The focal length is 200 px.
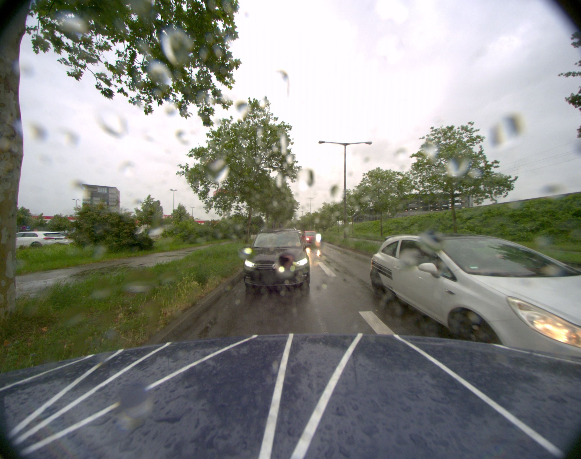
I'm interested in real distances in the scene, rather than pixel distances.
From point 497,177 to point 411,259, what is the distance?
19839 millimetres

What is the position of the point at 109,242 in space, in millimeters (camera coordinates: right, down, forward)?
(-11272, 675, 12640)

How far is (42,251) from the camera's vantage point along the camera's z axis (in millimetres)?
12147

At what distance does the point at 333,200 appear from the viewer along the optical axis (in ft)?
207

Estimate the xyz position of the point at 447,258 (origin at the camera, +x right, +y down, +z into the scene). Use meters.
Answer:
(3.03, 0.51, 3.97)

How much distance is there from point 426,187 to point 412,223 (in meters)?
33.2

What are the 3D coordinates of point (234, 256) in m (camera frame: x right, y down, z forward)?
(-3.02, 1.27, 10.72)

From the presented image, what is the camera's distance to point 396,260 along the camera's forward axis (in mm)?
4067

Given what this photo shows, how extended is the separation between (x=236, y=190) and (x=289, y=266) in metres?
12.1

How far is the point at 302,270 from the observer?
17.3 feet

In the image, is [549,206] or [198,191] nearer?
[198,191]

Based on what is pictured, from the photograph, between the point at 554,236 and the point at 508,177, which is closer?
the point at 508,177

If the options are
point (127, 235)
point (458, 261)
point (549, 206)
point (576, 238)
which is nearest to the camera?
point (458, 261)

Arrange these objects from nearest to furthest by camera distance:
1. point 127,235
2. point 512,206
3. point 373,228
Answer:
point 127,235
point 512,206
point 373,228

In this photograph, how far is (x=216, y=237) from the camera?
29.1 meters

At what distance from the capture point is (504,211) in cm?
2862

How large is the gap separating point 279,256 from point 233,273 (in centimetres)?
275

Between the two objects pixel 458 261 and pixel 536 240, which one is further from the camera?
pixel 536 240

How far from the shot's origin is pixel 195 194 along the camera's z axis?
44.9ft

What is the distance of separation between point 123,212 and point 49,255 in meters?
4.79

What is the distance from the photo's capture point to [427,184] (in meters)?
20.5

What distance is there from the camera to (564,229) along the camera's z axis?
65.9 ft

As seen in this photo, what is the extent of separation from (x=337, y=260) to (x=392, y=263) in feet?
22.6
